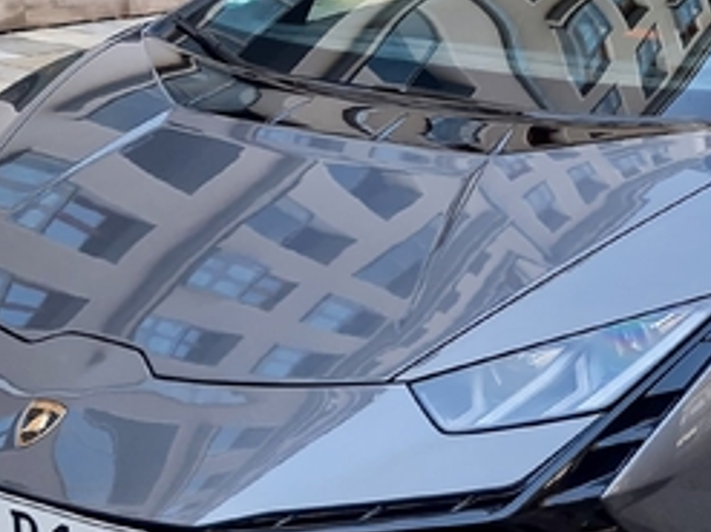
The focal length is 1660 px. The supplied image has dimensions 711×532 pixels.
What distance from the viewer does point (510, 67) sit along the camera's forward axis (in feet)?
10.5

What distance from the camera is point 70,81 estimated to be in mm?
3408

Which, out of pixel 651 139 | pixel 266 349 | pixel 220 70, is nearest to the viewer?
pixel 266 349

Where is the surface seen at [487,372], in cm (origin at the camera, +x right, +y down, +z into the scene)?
(18, 15, 231)

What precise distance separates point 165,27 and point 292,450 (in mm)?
1753

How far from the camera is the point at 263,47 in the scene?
11.5 feet

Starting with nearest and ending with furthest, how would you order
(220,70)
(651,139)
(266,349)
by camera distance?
1. (266,349)
2. (651,139)
3. (220,70)

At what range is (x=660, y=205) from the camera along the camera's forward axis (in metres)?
2.59

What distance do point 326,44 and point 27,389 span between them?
1.24m

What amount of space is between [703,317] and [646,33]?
3.25 feet

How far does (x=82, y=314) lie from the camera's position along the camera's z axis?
2.54 metres

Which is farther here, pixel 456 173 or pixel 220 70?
pixel 220 70

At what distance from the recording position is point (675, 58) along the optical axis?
3.15 metres

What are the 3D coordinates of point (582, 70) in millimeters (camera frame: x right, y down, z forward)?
(433, -373, 3151)

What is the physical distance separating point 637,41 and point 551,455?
4.06 ft

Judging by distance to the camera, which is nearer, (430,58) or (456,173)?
(456,173)

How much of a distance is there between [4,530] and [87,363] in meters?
0.27

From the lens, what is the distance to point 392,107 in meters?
3.08

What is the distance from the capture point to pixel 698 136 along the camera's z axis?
285cm

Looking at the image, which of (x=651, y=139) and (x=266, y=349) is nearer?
(x=266, y=349)

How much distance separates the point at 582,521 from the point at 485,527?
0.45ft

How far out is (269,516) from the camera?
2192mm

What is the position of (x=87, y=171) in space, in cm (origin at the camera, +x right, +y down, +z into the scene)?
(-46, -17, 294)
